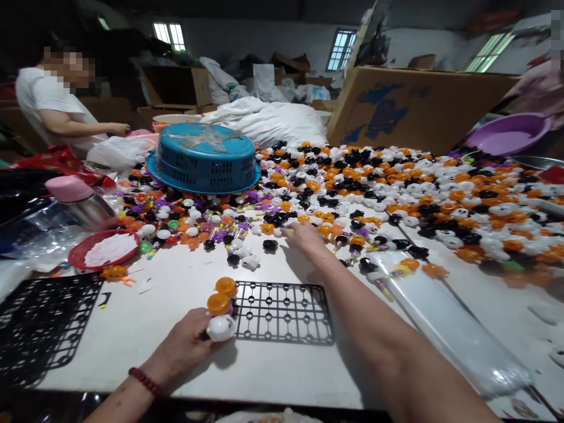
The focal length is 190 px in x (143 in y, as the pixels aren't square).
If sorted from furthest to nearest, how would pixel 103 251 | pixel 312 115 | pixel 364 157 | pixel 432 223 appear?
pixel 312 115 > pixel 364 157 > pixel 432 223 > pixel 103 251

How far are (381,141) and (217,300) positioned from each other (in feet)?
4.23

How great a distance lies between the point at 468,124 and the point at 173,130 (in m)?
1.39

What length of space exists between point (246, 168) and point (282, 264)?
402 millimetres

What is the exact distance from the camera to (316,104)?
2251 mm

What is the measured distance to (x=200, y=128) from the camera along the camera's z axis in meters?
0.58

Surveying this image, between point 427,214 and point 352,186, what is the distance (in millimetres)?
261

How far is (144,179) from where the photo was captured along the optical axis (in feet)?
2.09

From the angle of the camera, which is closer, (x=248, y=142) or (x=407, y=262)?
(x=407, y=262)

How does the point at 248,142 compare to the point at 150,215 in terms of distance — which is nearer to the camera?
the point at 150,215

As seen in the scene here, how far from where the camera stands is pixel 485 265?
1.812 feet

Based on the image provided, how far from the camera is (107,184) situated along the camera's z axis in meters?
0.55

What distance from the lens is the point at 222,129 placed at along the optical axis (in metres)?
0.62

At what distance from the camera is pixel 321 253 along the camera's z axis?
374 mm

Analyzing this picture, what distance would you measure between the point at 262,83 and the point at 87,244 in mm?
3700

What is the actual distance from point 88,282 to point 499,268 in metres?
0.98

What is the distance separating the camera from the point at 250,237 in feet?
1.74

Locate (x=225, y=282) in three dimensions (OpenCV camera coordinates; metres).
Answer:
(-0.093, 0.155, 0.294)

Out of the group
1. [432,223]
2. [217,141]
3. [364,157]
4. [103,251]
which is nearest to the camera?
[103,251]

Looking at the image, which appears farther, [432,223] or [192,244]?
[432,223]

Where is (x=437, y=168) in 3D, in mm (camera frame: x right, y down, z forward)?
(570, -212, 772)

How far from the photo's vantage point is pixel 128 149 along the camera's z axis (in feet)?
2.03

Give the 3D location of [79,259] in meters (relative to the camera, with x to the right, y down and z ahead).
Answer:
(-0.492, 0.155, 0.394)
